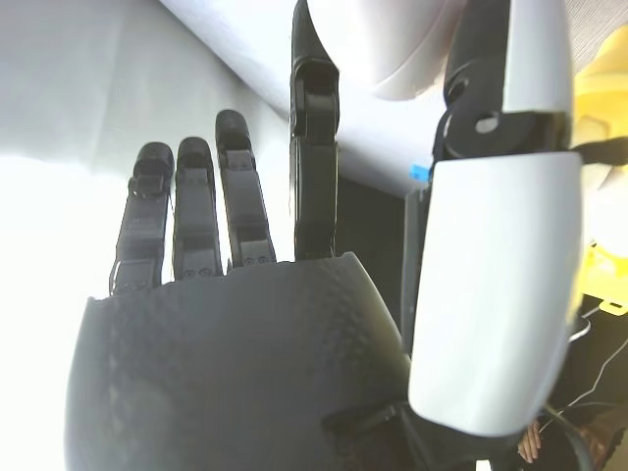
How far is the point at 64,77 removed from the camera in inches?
8.05

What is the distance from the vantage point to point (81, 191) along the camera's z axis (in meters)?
0.239

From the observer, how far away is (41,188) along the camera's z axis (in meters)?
0.217

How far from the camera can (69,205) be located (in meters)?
0.235

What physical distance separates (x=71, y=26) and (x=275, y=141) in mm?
246

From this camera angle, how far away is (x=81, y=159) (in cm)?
23.0

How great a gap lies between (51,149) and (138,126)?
6.8 centimetres

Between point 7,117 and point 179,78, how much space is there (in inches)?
5.31

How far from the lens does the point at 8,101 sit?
0.609ft

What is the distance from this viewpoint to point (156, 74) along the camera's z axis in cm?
25.6

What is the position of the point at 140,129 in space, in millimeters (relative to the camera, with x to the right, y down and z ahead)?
(-148, -105, 259)

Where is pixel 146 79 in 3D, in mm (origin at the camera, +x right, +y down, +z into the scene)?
(-140, -143, 250)

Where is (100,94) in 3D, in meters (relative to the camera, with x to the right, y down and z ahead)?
(-0.161, -0.119, 0.225)

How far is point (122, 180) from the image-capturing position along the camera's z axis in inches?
10.27

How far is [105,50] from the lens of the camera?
0.719 feet
